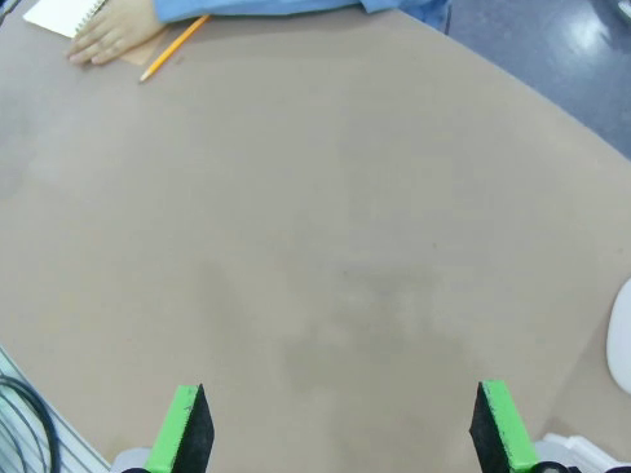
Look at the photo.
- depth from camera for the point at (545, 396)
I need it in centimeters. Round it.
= 40
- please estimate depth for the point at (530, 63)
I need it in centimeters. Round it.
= 140
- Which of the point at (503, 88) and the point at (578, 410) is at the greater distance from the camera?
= point at (503, 88)
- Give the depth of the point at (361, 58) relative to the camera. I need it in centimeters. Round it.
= 49
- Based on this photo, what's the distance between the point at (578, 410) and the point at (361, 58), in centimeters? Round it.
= 43
